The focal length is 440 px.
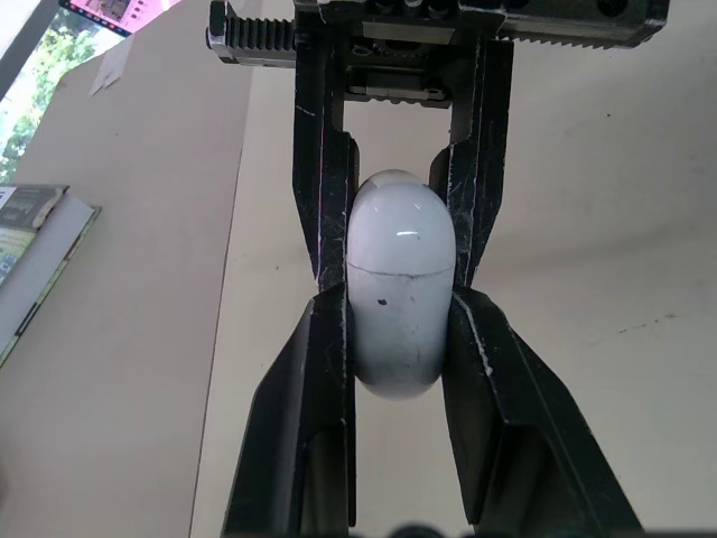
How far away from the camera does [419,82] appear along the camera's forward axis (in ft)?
0.414

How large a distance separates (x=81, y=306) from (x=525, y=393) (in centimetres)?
35.6

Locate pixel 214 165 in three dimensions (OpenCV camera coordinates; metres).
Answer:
(-0.115, -0.081, 0.339)

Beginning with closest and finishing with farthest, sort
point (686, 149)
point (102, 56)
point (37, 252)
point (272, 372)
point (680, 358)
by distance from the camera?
point (272, 372) → point (680, 358) → point (686, 149) → point (37, 252) → point (102, 56)

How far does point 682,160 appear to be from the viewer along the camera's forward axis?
185 millimetres

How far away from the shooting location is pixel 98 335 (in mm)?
303

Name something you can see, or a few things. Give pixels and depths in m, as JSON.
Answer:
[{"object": "white earbud case", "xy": [400, 296], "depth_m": 0.076}]

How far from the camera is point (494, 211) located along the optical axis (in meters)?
0.109

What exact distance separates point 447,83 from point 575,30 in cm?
3.6

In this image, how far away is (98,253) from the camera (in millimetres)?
355

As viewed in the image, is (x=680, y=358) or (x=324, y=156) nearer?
(x=324, y=156)

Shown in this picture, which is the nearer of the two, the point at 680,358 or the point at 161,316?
the point at 680,358

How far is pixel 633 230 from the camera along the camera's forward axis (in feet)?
0.593

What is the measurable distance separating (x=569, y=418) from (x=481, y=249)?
5.3 centimetres

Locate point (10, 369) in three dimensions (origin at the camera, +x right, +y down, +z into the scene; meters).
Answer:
(-0.268, 0.075, 0.329)

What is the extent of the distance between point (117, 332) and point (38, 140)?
39.1 cm

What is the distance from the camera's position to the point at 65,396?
11.28 inches

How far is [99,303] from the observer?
322 mm
